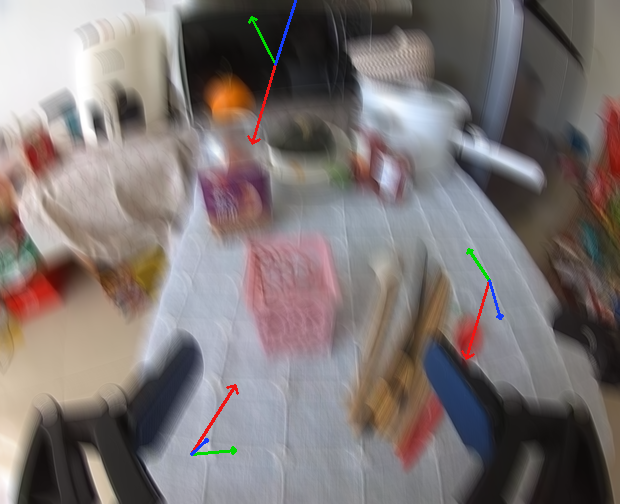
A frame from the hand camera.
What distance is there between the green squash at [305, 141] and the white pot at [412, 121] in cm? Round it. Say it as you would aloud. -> twenty centimetres
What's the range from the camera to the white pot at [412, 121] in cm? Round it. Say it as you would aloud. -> forty-five centimetres
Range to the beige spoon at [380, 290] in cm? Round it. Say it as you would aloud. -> thirty-four centimetres
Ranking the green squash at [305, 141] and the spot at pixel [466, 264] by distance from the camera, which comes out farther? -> the green squash at [305, 141]
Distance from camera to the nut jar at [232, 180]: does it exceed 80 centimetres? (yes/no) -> no
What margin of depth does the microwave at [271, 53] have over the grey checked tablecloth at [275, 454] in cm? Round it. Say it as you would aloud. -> thirty centimetres
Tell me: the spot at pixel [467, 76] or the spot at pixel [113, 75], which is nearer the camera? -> the spot at pixel [113, 75]
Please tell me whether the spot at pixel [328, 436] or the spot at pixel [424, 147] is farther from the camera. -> the spot at pixel [424, 147]
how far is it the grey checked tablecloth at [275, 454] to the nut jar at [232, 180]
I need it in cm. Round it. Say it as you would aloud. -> thirty-two centimetres
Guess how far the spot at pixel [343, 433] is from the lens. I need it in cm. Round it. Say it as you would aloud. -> twenty-two centimetres
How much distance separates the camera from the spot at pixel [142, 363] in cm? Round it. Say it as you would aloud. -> twenty-seven centimetres
